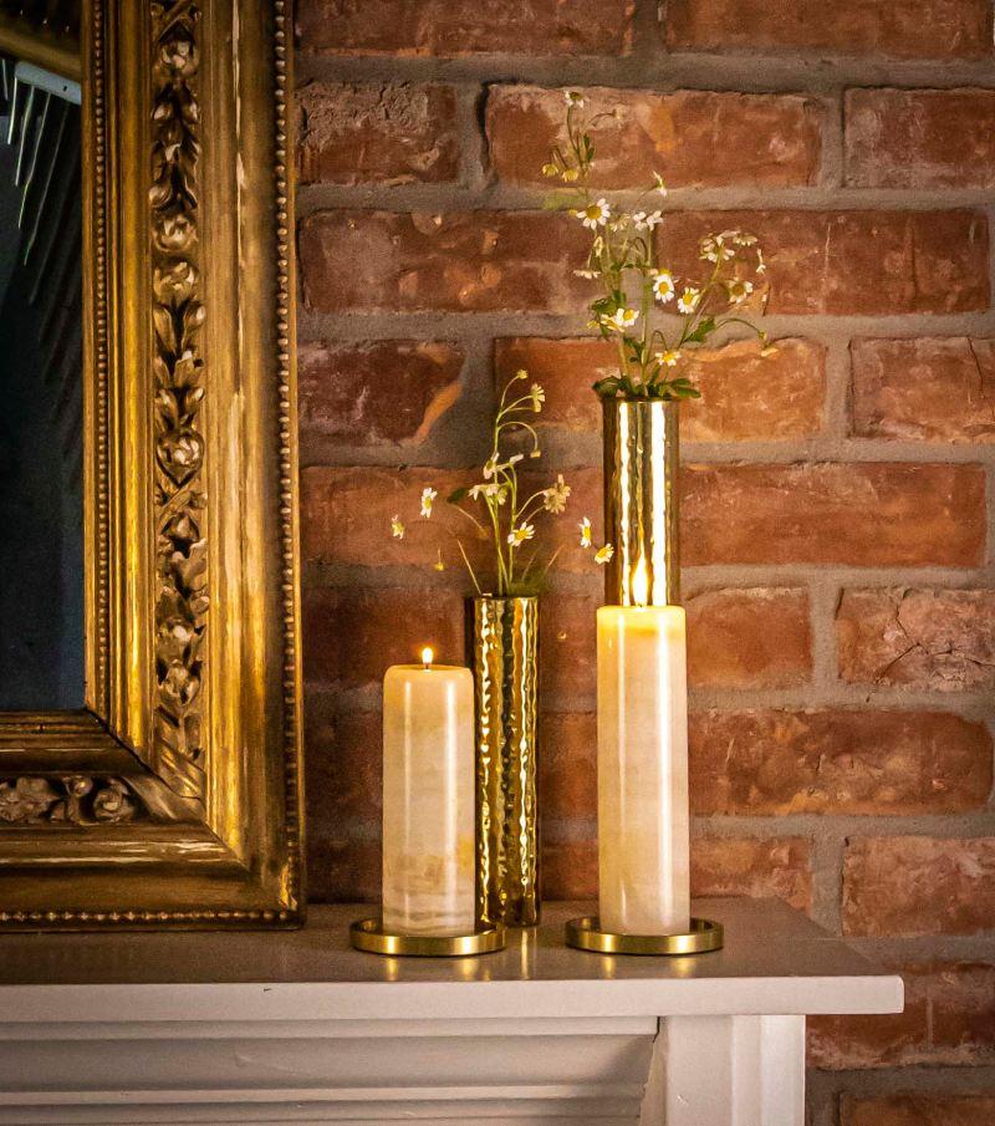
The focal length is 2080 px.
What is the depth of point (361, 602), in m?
1.31
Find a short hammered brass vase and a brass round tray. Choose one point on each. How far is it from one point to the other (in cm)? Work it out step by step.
Short hammered brass vase: at (508, 759), depth: about 121.9 cm
Brass round tray: at (644, 942), depth: about 116.5 cm
Offset across the image: about 12.3 cm
Depth offset = 121.9 - 116.5 = 5.4 cm
Straight-line distance = sqrt(offset across the image^2 + depth offset^2) = sqrt(12.3^2 + 5.4^2) = 13.4 cm
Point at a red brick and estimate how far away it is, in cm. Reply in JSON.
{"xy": [661, 136], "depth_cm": 132.4}
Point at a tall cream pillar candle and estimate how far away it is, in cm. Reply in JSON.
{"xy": [642, 770], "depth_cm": 117.1}
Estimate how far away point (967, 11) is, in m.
1.34
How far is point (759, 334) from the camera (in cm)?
129.7
